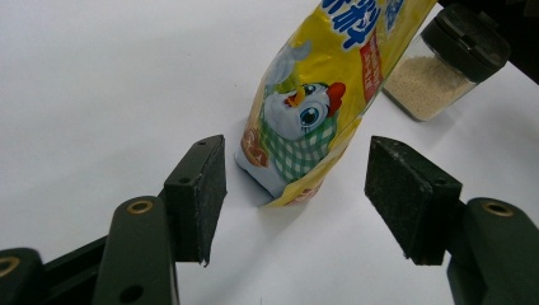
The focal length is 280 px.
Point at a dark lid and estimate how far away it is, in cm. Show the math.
Pixel: (468, 45)
Endpoints: (436, 16), (497, 70)
Apparent span = √((497 - 436)² + (70 - 16)²) = 81 px
Actual span ≈ 7.1 cm
Distance = focal length · actual span / apparent span = 280 · 7.1 / 81 = 24.5 cm
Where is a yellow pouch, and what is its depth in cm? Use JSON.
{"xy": [336, 60], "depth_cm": 12.7}
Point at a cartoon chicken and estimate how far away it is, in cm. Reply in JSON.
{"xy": [285, 145], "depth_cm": 14.7}
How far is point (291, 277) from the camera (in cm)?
17.2
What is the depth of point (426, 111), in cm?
28.5
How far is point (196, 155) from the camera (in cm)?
8.9
